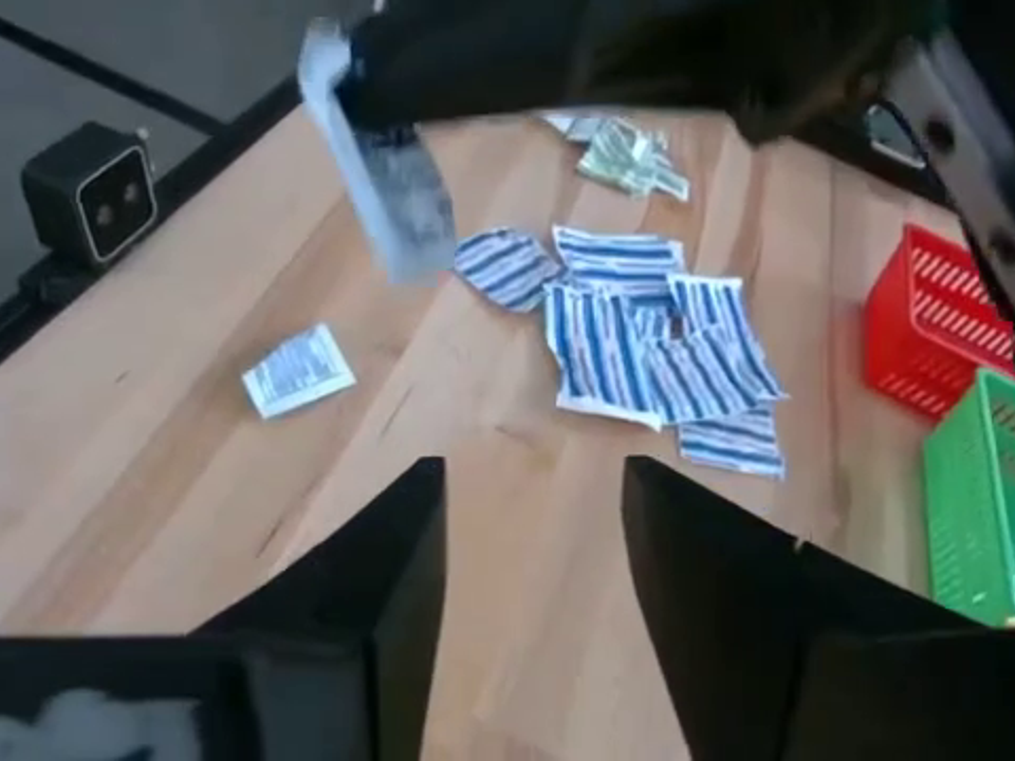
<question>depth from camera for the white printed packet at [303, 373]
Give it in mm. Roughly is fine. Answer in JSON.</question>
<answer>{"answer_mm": 307}</answer>
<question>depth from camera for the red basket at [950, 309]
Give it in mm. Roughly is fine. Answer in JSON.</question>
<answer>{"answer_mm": 464}</answer>
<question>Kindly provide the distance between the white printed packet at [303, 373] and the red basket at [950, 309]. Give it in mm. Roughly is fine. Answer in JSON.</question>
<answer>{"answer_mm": 430}</answer>
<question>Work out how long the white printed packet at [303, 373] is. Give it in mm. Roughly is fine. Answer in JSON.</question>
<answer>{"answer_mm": 46}</answer>
